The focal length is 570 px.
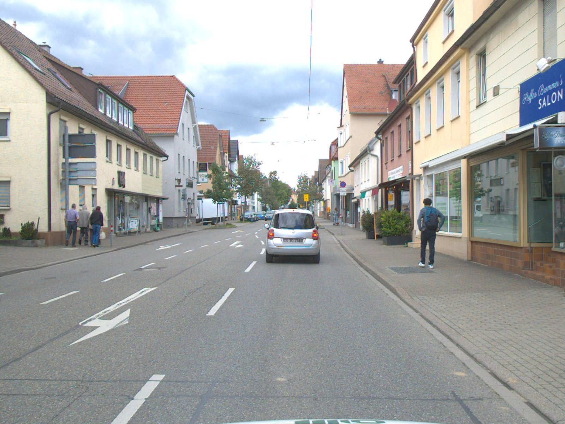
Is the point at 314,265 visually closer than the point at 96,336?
No

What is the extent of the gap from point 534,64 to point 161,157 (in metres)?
37.9

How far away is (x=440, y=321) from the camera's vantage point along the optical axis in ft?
26.3

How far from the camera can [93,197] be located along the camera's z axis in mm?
30315

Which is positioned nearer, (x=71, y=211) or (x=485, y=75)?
(x=485, y=75)

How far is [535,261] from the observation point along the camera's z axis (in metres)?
11.9

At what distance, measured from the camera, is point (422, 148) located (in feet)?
69.8

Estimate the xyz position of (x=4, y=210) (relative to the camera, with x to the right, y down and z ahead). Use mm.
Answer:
(-11410, -66, 24016)

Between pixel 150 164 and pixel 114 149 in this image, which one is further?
pixel 150 164

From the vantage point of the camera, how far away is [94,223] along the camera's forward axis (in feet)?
81.5

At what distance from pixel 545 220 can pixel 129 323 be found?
869 centimetres

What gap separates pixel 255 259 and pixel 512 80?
9413 mm

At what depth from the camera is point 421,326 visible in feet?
25.2

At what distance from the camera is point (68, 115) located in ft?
87.6

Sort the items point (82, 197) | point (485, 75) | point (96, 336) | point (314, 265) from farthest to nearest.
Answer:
point (82, 197) > point (314, 265) > point (485, 75) > point (96, 336)

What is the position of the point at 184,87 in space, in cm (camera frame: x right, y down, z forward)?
(-945, -1145, 5545)

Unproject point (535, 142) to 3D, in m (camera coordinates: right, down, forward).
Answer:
(5.07, -1.32, 11.22)

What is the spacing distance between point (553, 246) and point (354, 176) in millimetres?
36997

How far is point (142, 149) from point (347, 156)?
2259 cm

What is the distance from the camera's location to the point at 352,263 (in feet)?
58.0

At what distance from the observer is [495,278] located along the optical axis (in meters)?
11.6

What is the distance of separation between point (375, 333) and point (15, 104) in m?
21.5

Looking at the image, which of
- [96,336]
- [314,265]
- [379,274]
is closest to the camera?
[96,336]
